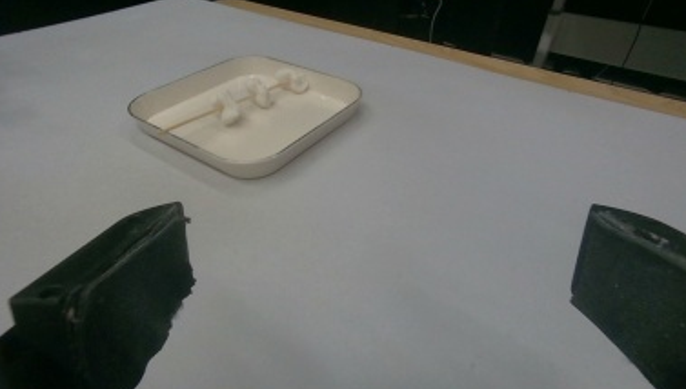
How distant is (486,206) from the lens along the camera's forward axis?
0.834ft

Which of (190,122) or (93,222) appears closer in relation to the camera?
(93,222)

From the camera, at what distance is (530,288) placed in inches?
8.07

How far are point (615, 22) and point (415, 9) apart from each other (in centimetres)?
77.5

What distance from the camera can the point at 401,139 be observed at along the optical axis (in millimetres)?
315

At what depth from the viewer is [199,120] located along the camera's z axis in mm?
327

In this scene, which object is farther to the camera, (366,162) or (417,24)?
(417,24)

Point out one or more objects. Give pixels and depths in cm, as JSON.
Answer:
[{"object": "stick", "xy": [193, 115], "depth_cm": 33.4}, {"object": "tray", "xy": [319, 129], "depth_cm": 29.1}]

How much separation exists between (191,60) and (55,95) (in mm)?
134

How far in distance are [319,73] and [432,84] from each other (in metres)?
0.115

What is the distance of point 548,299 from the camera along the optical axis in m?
0.200

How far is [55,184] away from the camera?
0.857ft

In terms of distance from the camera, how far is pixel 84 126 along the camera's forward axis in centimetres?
31.9

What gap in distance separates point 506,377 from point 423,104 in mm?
251

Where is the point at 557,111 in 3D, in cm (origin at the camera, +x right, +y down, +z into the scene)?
(19.3, -7.4, 35.5)

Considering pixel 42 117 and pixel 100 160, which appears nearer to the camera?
pixel 100 160

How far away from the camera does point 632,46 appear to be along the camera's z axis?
4.486ft

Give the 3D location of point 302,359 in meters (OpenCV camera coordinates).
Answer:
(-0.018, 0.072, 0.173)
